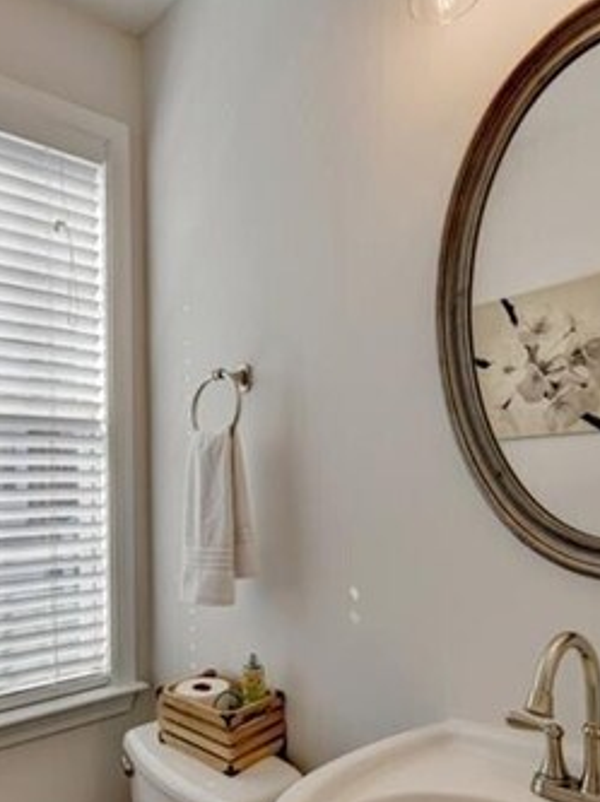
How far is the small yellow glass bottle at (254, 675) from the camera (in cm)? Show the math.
Endpoints: (249, 654), (260, 700)
Physical size ≈ 9.8 cm
Apparent size = √((260 − 249)² + (700 − 654)²) = 47 px
Focal length ≈ 660 px
Distance from the camera = focal length × physical size / apparent size = 660 × 9.8 / 47 = 137.6 cm
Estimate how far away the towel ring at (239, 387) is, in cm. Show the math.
Endpoints: (236, 366), (236, 426)
Physical size ≈ 13.5 cm
Apparent size = 426 − 366 = 60 px
Distance from the camera = focal length × physical size / apparent size = 660 × 13.5 / 60 = 148.5 cm
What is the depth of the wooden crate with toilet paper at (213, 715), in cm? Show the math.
Endpoints: (155, 721), (286, 721)
Physical size ≈ 26.2 cm
Apparent size = 286 − 155 = 131 px
Distance from the camera = focal length × physical size / apparent size = 660 × 26.2 / 131 = 132.0 cm
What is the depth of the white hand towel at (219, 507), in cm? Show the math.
Endpoints: (219, 432), (217, 606)
Physical size ≈ 36.4 cm
Apparent size = √((219 − 217)² + (606 − 432)²) = 174 px
Distance from the camera = focal length × physical size / apparent size = 660 × 36.4 / 174 = 138.1 cm
